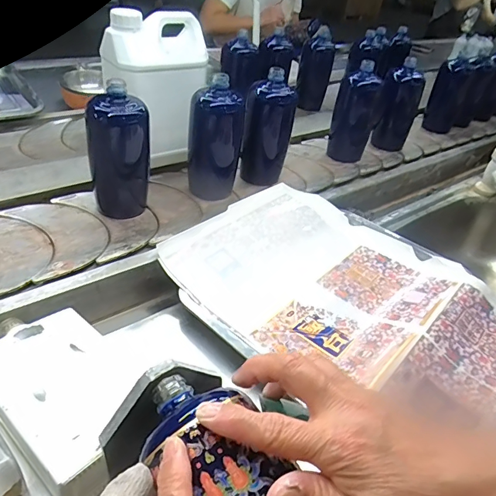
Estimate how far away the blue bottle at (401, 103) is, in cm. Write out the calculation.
Edge pixels: (413, 56), (383, 150)
True size ≈ 21.5 cm
Size in pixels = sqrt((413 - 383)^2 + (150 - 56)^2) = 99 px
Focal length ≈ 430 px
Distance = focal length * true size / size in pixels = 430 * 21.5 / 99 = 93.4 cm
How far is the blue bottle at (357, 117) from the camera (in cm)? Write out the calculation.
Edge pixels: (367, 59), (342, 162)
True size ≈ 21.8 cm
Size in pixels = sqrt((367 - 342)^2 + (162 - 59)^2) = 106 px
Distance = focal length * true size / size in pixels = 430 * 21.8 / 106 = 88.4 cm
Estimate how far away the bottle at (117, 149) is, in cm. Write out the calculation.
Edge pixels: (114, 79), (124, 219)
True size ≈ 19.8 cm
Size in pixels = sqrt((124 - 114)^2 + (219 - 79)^2) = 140 px
Distance = focal length * true size / size in pixels = 430 * 19.8 / 140 = 60.8 cm
